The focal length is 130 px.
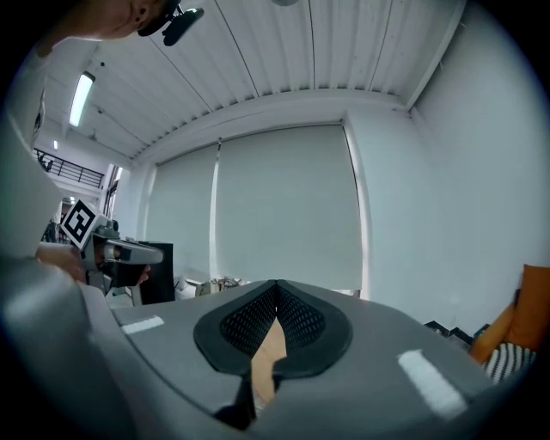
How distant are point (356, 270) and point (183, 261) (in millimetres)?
2204

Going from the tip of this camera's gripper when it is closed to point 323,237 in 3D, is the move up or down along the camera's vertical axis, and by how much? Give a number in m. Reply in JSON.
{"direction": "down", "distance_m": 0.146}

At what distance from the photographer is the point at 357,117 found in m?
1.120

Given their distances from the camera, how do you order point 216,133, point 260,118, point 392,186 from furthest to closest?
point 216,133, point 260,118, point 392,186

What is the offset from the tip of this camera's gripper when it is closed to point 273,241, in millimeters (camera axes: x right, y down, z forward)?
(-25, 195, 1236)

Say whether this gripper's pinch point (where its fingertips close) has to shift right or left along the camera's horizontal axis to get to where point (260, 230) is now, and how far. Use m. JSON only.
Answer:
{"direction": "left", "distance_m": 0.166}

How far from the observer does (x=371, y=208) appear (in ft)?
3.253

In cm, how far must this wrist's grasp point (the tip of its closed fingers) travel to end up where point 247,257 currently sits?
138.8

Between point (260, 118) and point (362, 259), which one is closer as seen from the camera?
point (362, 259)

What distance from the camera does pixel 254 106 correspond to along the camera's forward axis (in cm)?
131.5

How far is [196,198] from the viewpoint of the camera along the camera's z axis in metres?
1.689

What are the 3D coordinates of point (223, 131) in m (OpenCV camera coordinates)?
(-0.775, -1.247, 1.590)

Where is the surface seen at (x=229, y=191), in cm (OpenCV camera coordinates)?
(-60.3, -33.2, 156.7)

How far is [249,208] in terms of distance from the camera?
146.1 cm

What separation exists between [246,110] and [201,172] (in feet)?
3.535

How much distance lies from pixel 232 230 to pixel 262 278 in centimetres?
64.1

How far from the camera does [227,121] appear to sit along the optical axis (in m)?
1.463

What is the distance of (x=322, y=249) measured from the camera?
1.207 metres

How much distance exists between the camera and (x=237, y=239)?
145.3 centimetres

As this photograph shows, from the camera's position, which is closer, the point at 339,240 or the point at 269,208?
the point at 339,240

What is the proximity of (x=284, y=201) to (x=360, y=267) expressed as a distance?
102.0 cm

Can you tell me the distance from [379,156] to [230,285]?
6.428 feet

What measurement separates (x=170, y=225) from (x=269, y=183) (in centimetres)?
175.7

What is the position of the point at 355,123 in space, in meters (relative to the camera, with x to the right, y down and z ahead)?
(0.872, -1.045, 1.119)

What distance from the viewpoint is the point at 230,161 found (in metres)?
1.634

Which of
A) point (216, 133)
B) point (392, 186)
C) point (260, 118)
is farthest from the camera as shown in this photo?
point (216, 133)

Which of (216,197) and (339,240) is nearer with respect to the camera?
(339,240)
